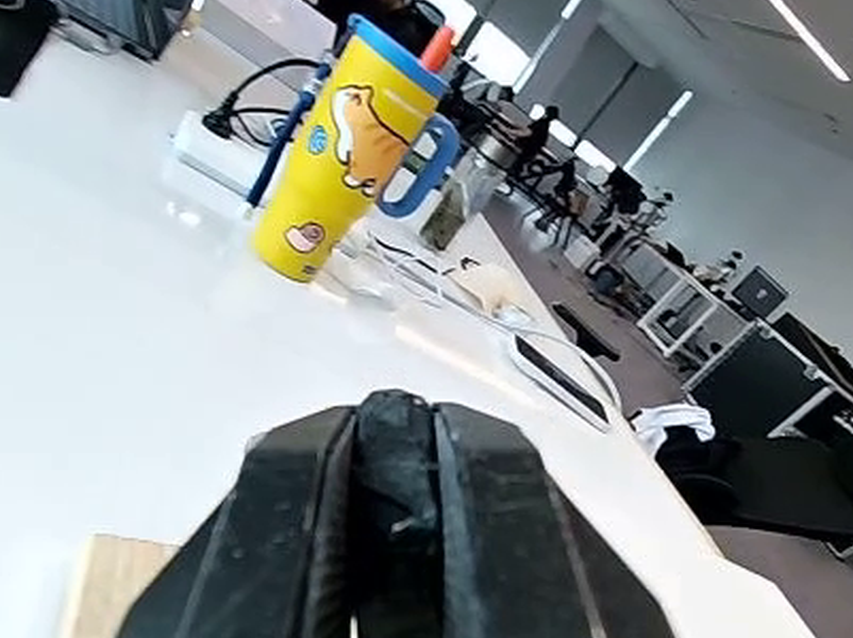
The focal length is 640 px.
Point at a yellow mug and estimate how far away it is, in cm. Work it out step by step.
Pixel: (377, 101)
Endpoints: (310, 280), (417, 60)
Apparent size = sqrt((417 - 310)**2 + (280 - 60)**2) = 245 px
Physical size ~ 20.4 cm
Distance from the camera = focal length * physical size / apparent size = 640 * 20.4 / 245 = 53.3 cm
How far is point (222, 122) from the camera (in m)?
0.68
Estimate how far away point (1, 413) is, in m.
0.28
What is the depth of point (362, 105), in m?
0.51
